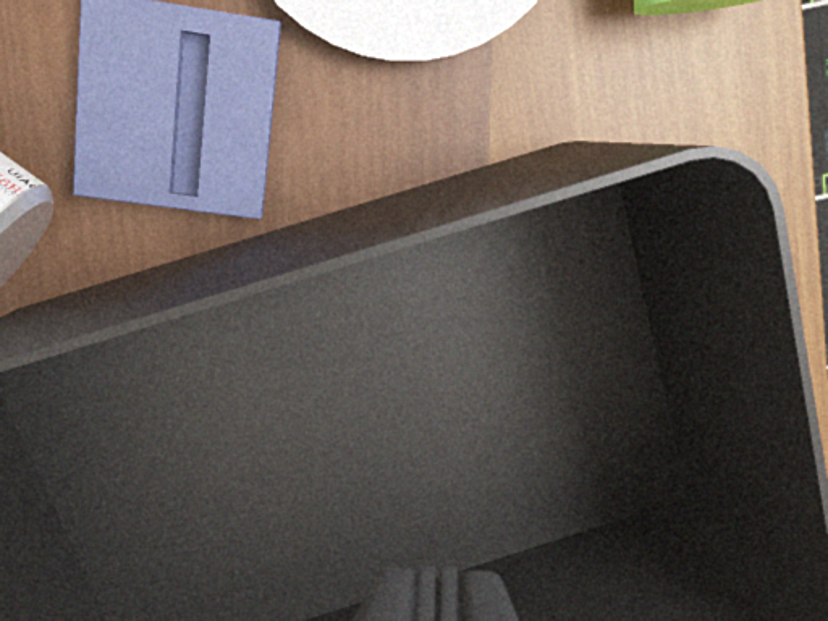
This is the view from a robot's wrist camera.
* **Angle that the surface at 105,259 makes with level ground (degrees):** 0
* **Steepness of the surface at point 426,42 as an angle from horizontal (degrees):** 17
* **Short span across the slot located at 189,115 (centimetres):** 1.2
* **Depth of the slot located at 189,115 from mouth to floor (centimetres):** 0.8
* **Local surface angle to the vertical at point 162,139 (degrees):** 90
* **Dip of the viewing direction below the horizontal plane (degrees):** 75
